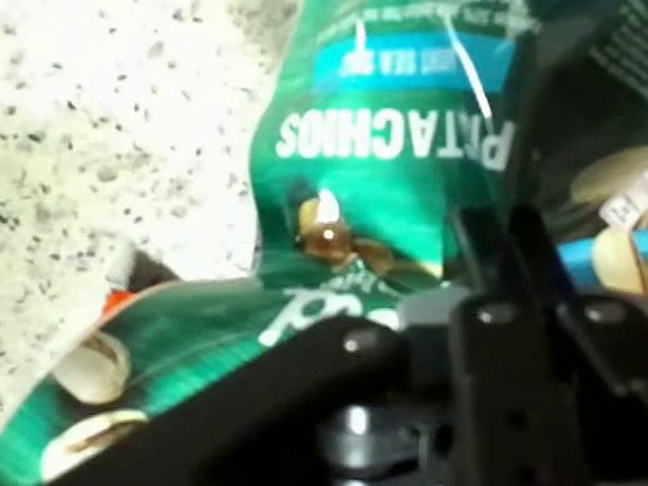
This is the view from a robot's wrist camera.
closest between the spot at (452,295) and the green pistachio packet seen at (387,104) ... the spot at (452,295)
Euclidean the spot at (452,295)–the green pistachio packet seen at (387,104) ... 41 millimetres
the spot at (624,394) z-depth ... 114 millimetres
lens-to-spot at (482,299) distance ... 134 millimetres
